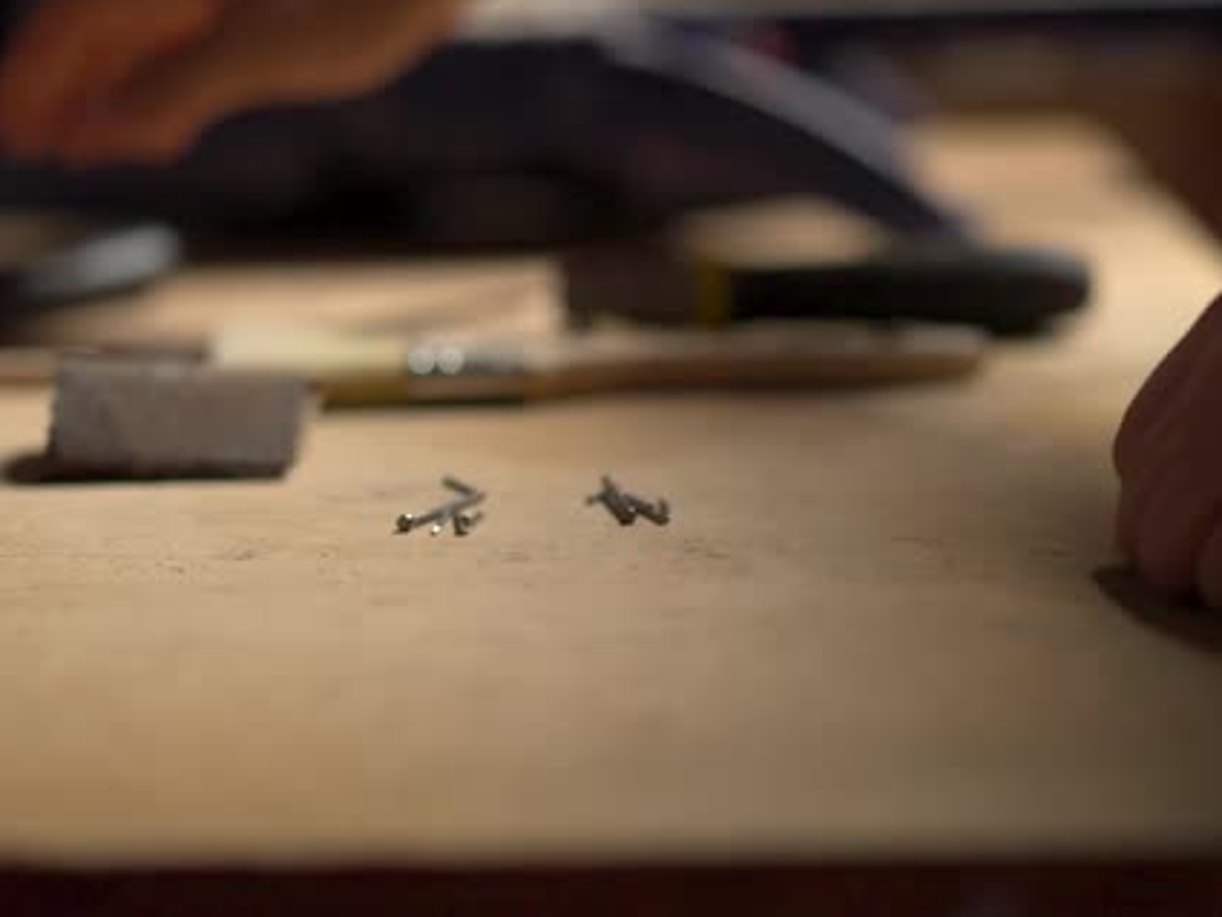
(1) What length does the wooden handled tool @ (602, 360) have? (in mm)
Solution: 230 mm.
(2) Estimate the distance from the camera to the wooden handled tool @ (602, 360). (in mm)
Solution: 899 mm.
